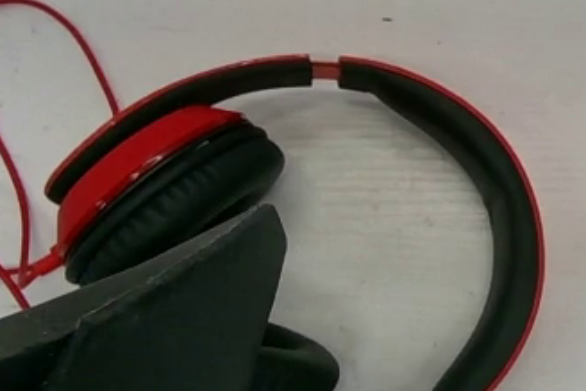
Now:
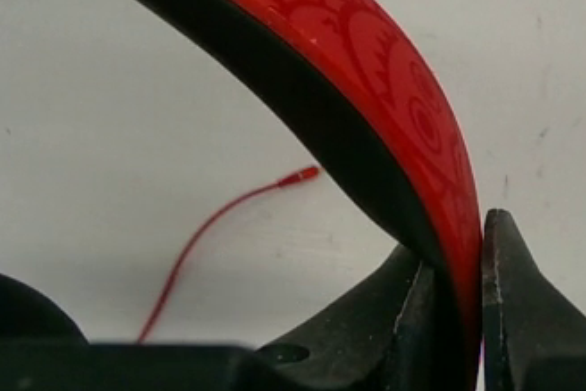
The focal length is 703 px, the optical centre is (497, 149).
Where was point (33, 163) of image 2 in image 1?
out of view
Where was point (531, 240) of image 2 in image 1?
out of view
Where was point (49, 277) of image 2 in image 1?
out of view
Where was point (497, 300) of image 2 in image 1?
on the gripper
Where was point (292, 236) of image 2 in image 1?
out of view
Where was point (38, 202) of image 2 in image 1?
out of view
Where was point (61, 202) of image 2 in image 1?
out of view
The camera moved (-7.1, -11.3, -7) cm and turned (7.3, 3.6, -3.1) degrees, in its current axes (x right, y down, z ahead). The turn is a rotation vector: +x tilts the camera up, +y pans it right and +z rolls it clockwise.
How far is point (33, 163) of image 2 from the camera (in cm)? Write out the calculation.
Match in image 1: out of view, so can't triangulate
Depth ≈ 39.5 cm
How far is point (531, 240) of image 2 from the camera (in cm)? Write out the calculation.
Match in image 1: out of view, so can't triangulate
Depth ≈ 43.2 cm
